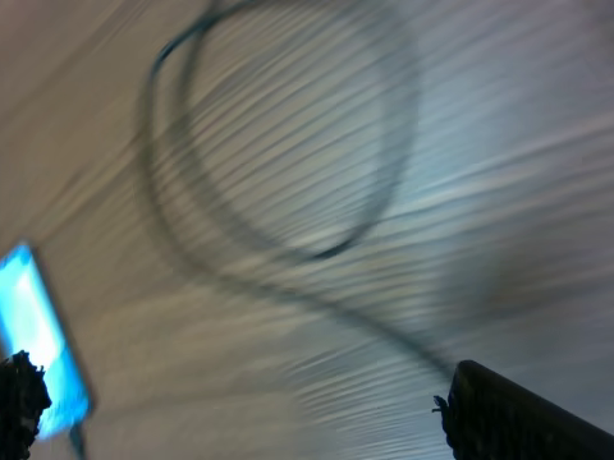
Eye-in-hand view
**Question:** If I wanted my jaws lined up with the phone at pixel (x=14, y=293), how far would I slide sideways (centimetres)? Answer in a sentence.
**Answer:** Laterally, the phone at pixel (x=14, y=293) lies away from the gripper tips by 21.8 centimeters to the left.

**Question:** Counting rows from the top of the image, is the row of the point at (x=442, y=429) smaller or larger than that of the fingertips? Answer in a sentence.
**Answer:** The row number is larger for the point at (x=442, y=429).

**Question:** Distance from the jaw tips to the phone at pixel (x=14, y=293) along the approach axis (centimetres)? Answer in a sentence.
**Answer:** Measured along the approach axis, the fingertips are short of the phone at pixel (x=14, y=293) by 24.5 centimeters.

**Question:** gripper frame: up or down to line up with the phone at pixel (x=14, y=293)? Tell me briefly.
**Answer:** It's down in the gripper's frame.

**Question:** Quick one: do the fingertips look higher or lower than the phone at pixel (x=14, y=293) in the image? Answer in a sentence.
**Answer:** In the image, the fingertips appear lower than the phone at pixel (x=14, y=293).

